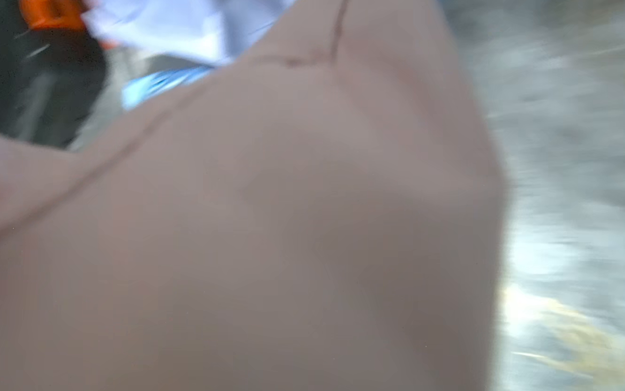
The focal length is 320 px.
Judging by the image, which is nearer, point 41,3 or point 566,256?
point 566,256

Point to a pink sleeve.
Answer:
[203, 270]

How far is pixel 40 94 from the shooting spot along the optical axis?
277 mm

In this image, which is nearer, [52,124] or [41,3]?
[41,3]

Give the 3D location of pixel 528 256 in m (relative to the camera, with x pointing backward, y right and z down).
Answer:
(-0.198, 0.112, 0.029)

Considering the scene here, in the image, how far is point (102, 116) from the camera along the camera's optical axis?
35.5 cm

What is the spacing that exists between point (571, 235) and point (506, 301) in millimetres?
47

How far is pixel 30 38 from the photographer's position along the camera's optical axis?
257 millimetres

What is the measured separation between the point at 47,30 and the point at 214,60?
0.741 ft

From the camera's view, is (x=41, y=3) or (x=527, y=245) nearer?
(x=527, y=245)

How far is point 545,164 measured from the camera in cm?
18.3

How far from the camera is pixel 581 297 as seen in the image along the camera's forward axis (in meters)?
0.194

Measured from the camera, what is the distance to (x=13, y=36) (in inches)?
10.31

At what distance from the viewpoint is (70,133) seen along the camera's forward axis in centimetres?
37.3

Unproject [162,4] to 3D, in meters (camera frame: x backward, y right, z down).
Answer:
(-0.196, -0.103, -0.123)

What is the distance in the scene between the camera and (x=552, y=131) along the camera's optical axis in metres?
0.178

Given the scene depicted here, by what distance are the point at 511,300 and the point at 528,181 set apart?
0.215 ft

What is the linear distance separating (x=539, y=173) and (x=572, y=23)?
0.213ft
